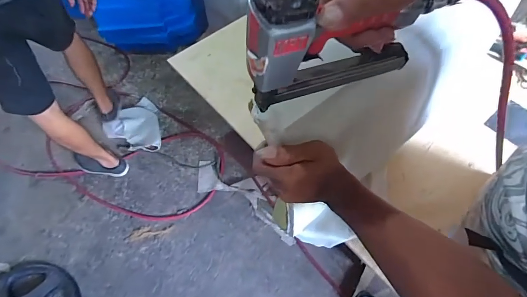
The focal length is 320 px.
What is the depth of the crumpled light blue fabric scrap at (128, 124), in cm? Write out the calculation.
Opposite edges: (102, 125), (159, 125)
Real size ≈ 28.4 cm
Apparent size = 159 − 102 = 57 px
Depth = focal length × real size / apparent size = 320 × 28.4 / 57 = 159.4 cm
